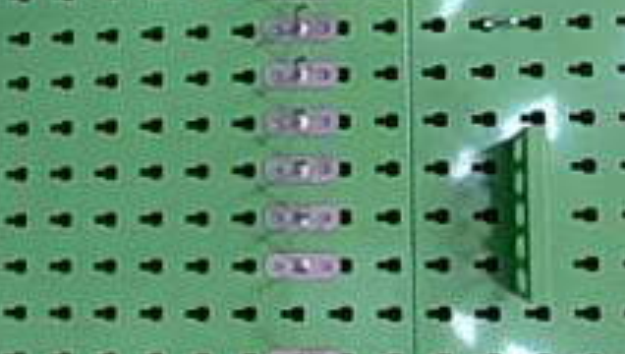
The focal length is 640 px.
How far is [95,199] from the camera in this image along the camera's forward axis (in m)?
0.68

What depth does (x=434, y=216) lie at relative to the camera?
681 mm

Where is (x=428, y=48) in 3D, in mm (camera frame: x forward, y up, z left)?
(676, 133, -121)

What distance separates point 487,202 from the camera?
2.165 ft

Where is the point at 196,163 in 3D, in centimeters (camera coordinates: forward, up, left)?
(67.3, 1.4, 12.4)

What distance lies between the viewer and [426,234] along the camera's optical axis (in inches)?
25.97

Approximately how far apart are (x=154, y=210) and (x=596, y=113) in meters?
0.47

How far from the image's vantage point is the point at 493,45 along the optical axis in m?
0.67

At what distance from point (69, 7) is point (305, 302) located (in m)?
0.41

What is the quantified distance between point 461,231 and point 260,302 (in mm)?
219

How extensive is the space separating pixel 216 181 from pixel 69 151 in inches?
6.50

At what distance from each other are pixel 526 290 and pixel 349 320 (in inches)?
7.21

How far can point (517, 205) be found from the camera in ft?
2.06

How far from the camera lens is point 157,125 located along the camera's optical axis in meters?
0.70

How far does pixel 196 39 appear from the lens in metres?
0.69

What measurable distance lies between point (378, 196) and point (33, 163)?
0.37 meters

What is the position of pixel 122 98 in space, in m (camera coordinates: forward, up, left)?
(0.684, 0.084, 0.206)

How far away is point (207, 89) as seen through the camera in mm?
681
